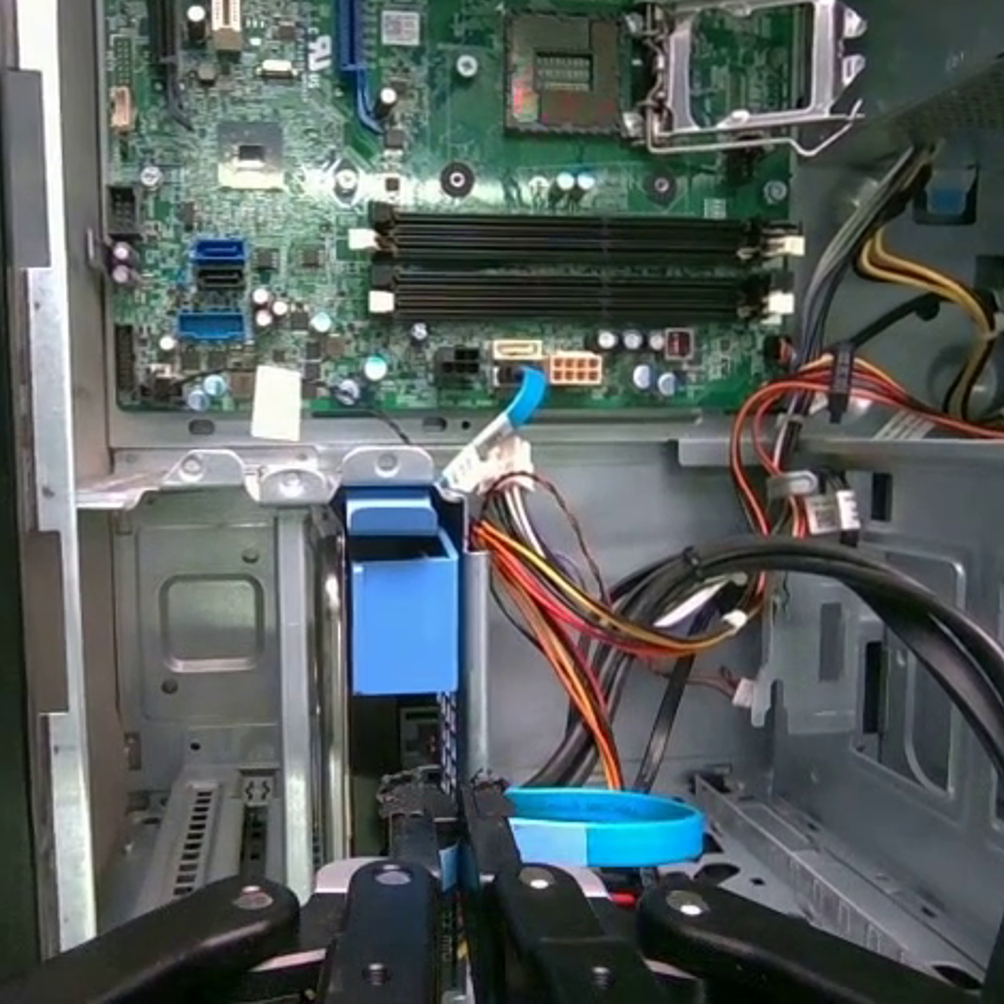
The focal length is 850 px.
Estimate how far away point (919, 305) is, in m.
0.332
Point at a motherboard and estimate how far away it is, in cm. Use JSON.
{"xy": [384, 185], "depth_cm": 29.9}
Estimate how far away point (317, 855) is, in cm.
17.7
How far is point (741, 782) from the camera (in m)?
0.344
